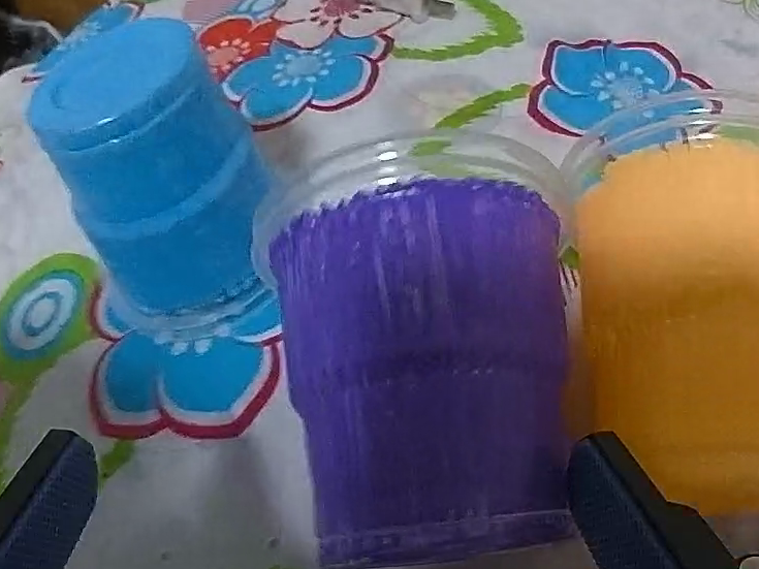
> For the purple cup @ x=413, y=254, the stationary target, which direction must the blue cup @ x=160, y=166 be moved horizontally in the image?
right
> Would the blue cup @ x=160, y=166 be too wide to fit between fingers spread 7.5 centimetres apart? (yes/no)
no
> The purple cup @ x=413, y=254 doesn't move. Which direction in the frame, up or down, does the blue cup @ x=160, y=166 have to travel to reach it?
down
